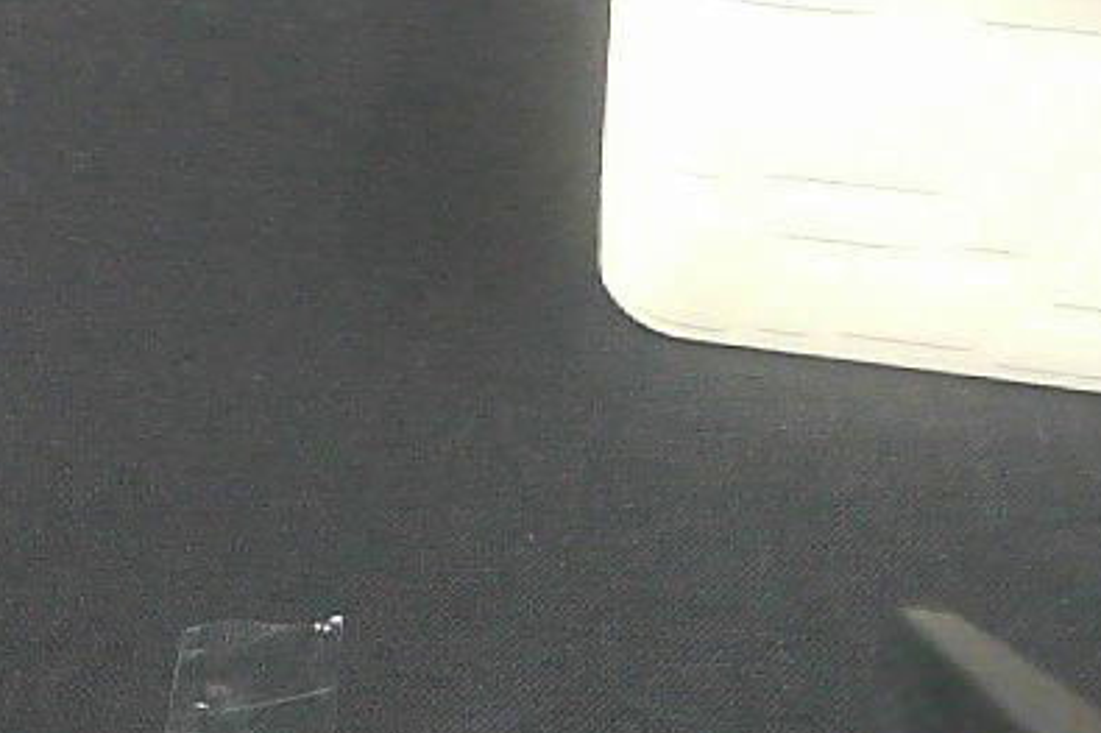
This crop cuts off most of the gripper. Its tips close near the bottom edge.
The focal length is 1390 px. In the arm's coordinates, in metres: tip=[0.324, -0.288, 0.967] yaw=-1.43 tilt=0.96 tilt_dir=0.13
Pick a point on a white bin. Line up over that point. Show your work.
White bin: pixel (960, 90)
Going straight down, the gripper lands: below the picture
Gap right in the picture ≈ 0.136 m
Gap up in the picture ≈ 0.200 m
Picture right, in the arm's axes = (cos(yaw), sin(yaw)) = (cos(-1.43), sin(-1.43)) = (0.140, -0.990)
Picture up, in the arm's axes = (-sin(yaw), cos(yaw)) = (0.990, 0.140)
Move = gap right × picture right + gap up × picture up = 0.136 × (0.140, -0.990) + 0.200 × (0.990, 0.140) = (0.217, -0.107) m
Target = tip + move = (0.324, -0.288) + (0.217, -0.107) = (0.541, -0.395) m
Distance to move = √(0.217² + (-0.107)²) = 0.242 m
Lined up before moving (within 0.02 m)? 0.242 ≥ 0.02, so no
